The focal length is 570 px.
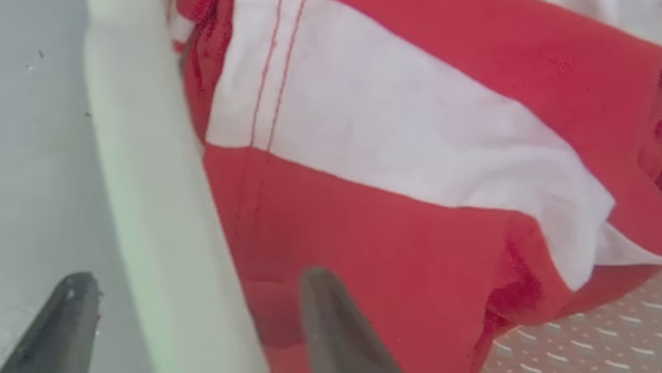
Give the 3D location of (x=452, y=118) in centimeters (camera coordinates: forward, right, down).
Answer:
(18.6, 3.6, -2.0)

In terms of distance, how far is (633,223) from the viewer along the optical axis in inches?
8.69

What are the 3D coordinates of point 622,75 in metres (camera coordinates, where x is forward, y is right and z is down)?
(0.192, 0.086, -0.032)

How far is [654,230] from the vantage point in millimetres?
225

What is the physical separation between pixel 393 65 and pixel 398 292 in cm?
7.3

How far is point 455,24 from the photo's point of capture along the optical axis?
0.183 meters

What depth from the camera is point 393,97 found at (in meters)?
0.182

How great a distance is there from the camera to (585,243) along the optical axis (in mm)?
212

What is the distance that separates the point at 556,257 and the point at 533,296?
0.018 m

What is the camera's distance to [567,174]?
0.662ft

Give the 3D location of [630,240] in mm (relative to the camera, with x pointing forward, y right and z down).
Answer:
(223, 105, 20)

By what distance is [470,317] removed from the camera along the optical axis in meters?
0.205

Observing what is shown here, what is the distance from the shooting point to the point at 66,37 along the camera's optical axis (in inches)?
8.85

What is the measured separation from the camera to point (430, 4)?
0.591 ft
